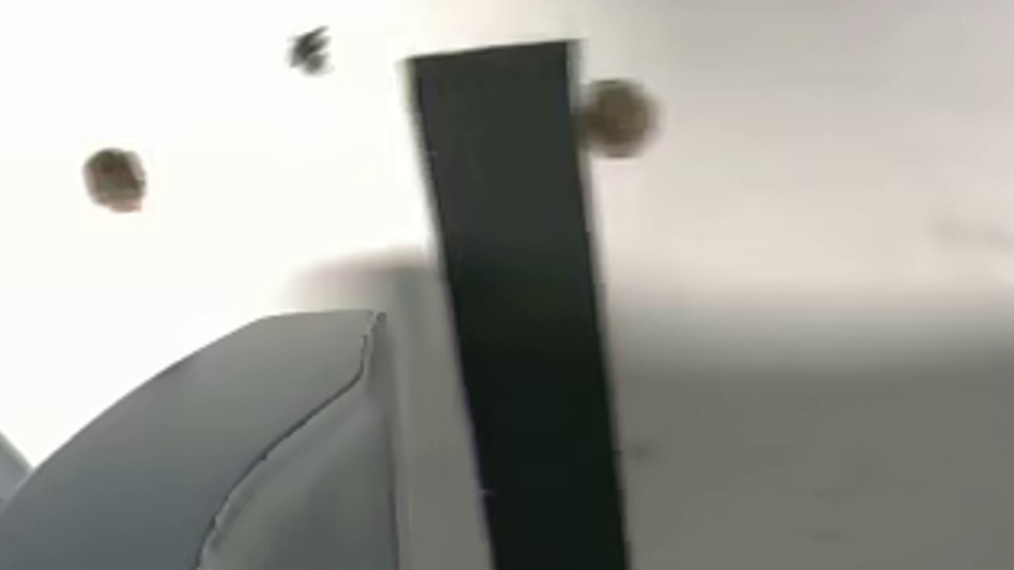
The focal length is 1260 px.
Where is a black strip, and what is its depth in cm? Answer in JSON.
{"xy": [490, 107], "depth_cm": 14.8}
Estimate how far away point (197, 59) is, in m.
0.15
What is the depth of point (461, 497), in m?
0.18
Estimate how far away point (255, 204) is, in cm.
16.1
